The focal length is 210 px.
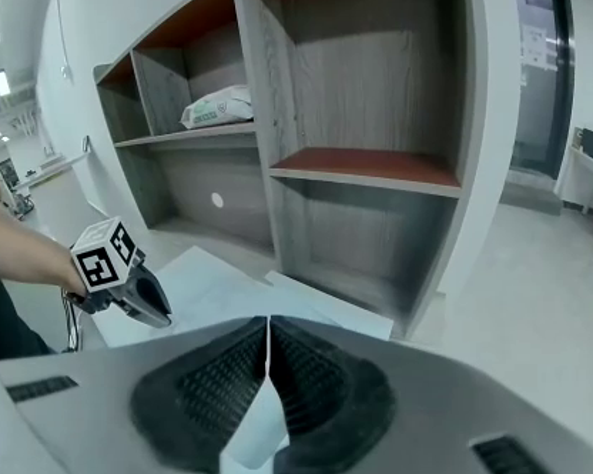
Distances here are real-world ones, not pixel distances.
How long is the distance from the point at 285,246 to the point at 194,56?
0.482m

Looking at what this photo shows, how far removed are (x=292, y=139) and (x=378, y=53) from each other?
190 mm

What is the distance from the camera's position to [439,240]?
275mm

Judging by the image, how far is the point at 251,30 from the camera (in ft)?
0.634

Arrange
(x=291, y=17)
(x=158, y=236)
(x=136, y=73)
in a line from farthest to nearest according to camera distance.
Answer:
1. (x=158, y=236)
2. (x=136, y=73)
3. (x=291, y=17)

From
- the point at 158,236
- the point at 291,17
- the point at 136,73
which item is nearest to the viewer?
the point at 291,17

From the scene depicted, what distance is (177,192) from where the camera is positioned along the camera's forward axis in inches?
27.61

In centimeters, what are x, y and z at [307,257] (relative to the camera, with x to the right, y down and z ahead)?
(2.6, 4.9, 51.5)

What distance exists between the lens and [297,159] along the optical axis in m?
0.321

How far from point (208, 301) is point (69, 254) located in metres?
0.292

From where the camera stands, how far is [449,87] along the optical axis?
228 millimetres

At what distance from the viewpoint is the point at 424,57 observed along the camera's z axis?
22.0cm

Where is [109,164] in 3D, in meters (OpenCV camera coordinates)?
(-1.156, -0.421, 0.984)

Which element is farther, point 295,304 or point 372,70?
point 295,304

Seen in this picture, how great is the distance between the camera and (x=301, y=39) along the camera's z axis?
266mm

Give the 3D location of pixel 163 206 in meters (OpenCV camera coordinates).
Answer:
(-0.530, -0.113, 0.750)

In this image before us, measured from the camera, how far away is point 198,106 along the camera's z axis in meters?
0.307

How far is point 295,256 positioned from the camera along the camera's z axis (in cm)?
45.8

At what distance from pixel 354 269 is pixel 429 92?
38.2 centimetres

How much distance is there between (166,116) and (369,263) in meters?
0.578

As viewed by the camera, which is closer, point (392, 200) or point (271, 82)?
point (271, 82)

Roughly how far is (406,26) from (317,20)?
137 millimetres
